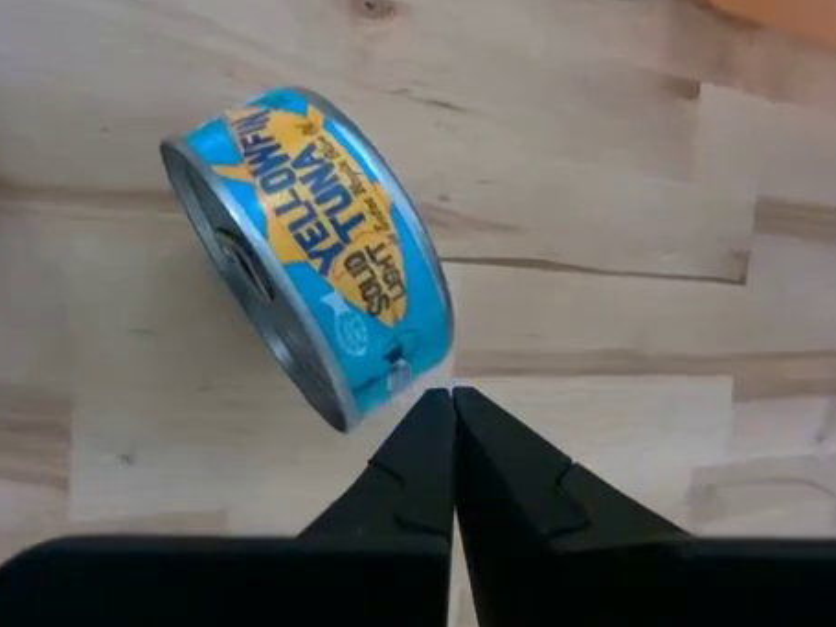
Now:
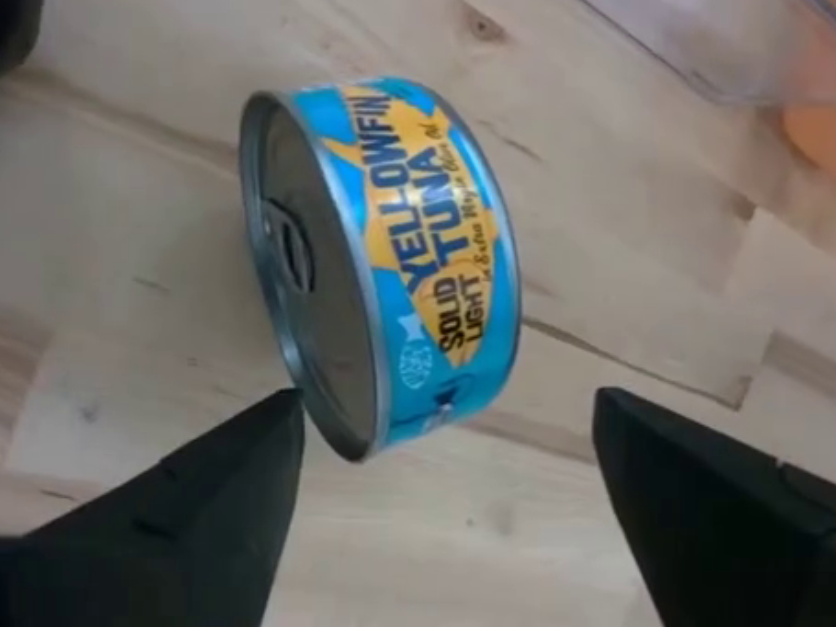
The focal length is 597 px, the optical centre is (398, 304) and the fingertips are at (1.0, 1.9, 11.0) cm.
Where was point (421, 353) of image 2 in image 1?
[354, 323]
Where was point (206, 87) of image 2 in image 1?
[132, 147]
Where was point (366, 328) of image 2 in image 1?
[296, 316]
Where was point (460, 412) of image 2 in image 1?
[419, 364]
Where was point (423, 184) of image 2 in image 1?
[310, 179]
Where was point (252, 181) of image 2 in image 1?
[199, 215]
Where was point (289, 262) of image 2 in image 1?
[250, 277]
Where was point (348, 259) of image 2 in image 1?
[262, 264]
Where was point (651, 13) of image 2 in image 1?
out of view
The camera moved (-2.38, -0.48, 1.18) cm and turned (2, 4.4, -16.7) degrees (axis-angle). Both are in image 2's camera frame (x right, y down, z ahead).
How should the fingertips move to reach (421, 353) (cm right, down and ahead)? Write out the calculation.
In image 1: (354, 323)
Lens distortion: small
Without the rotation = (354, 323) rotated by (-2, -4.4, 16.7) degrees = (301, 324)
Shift in x = 301 - 421 = -120 px
Pixels from centre = 301 - 398 = -97 px
Depth = (focal length * move right - pixels from centre * move ahead) / shift = (597 * (-2.38) - (-97) * 1.18) / (-120) = (-1420.86 - (-114.46)) / (-120) = -1306.4 / (-120) = 10.9 cm
Right of the camera = (x - centre x) * depth / focal length = (421 - 398) * 10.9 / 597 = 0.4 cm
Down from the camera = (y - centre y) * depth / focal length = (353 - 304) * 10.9 / 597 = 0.9 cm
Offset = (right, down, depth) - fingertips = (0.4, 0.9, 10.9) - (1.0, 1.9, 11.0) = (-0.6, -1.0, -0.1) cm
Between the fingers? yes
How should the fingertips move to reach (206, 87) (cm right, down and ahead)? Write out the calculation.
In image 1: (132, 147)
Lens distortion: small
Without the rotation = (132, 147) rotated by (-2, -4.4, 16.7) degrees = (135, 86)
Shift in x = 135 - 206 = -71 px
Pixels from centre = 135 - 398 = -263 px
Depth = (focal length * move right - pixels from centre * move ahead) / shift = (597 * (-2.38) - (-263) * 1.18) / (-71) = (-1420.86 - (-310.34)) / (-71) = -1110.52 / (-71) = 15.6 cm
Right of the camera = (x - centre x) * depth / focal length = (206 - 398) * 15.6 / 597 = -5.0 cm
Down from the camera = (y - centre y) * depth / focal length = (87 - 304) * 15.6 / 597 = -5.7 cm
Offset = (right, down, depth) - fingertips = (-5.0, -5.7, 15.6) - (1.0, 1.9, 11.0) = (-6.0, -7.6, 4.6) cm
Between the fingers? no
